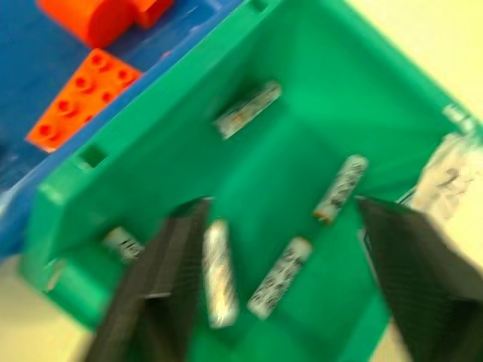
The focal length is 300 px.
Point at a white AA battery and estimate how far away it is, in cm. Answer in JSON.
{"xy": [223, 308], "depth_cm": 15.6}
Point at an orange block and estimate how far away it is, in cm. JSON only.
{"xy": [103, 75], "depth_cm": 16.1}
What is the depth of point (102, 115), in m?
0.110
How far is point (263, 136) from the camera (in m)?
0.196
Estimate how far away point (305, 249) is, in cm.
17.7
